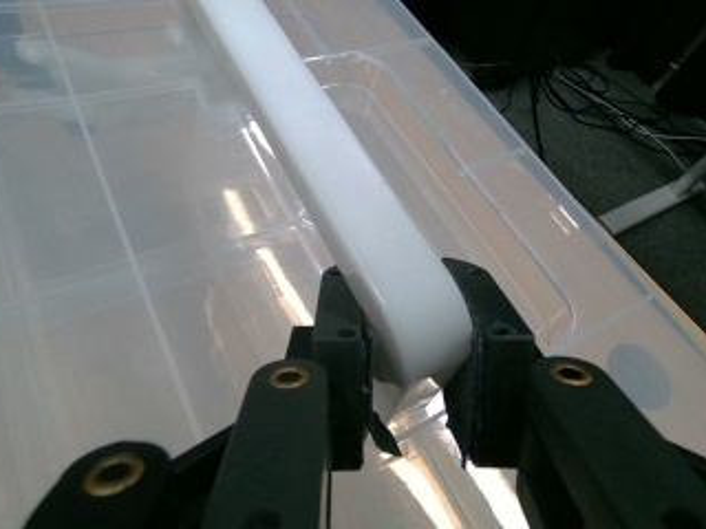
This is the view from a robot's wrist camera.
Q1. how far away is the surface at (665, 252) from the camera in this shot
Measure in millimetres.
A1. Approx. 1362 millimetres

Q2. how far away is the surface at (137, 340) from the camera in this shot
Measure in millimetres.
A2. Approx. 268 millimetres

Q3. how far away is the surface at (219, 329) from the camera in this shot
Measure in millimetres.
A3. Approx. 278 millimetres

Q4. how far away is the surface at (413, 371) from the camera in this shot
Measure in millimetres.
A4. Approx. 85 millimetres

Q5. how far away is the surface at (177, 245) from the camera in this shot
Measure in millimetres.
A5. Approx. 299 millimetres

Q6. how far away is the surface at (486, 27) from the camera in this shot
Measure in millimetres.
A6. Approx. 1481 millimetres

